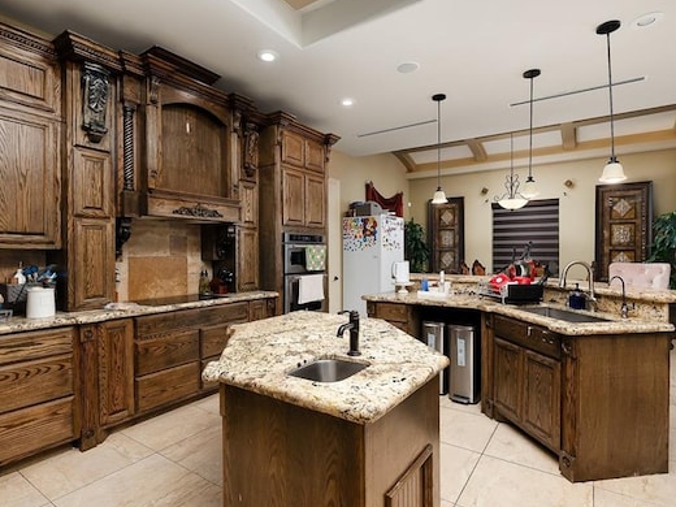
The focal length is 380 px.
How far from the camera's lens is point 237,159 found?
3.72 m

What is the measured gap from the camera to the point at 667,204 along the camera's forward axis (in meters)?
6.00

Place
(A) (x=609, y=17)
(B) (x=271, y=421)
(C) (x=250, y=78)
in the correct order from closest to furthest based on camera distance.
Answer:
(B) (x=271, y=421) → (A) (x=609, y=17) → (C) (x=250, y=78)

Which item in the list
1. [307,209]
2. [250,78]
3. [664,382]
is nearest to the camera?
[664,382]

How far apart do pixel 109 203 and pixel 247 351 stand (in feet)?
6.18

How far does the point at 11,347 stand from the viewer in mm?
2139

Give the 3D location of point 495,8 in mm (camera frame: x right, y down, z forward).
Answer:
(1000, -1551, 2468)

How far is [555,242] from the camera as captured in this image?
684 centimetres

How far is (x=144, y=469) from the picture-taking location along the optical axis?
2.27 m

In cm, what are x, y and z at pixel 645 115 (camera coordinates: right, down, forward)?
(419, -188, 532)

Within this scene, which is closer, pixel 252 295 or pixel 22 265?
pixel 22 265

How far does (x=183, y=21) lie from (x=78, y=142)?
109 cm

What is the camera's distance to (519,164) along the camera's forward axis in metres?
7.00

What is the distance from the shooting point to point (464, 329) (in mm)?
3246

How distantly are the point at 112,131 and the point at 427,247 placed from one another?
6.01 meters

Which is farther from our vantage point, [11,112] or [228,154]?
[228,154]

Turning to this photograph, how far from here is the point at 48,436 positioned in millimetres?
2308

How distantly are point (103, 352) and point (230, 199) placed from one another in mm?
1667

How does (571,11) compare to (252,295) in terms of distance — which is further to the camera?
(252,295)

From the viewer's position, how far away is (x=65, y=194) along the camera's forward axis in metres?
2.56

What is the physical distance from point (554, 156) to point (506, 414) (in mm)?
5295

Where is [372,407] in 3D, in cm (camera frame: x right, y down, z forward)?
(9, 42, 105)

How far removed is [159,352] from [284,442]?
1968 millimetres
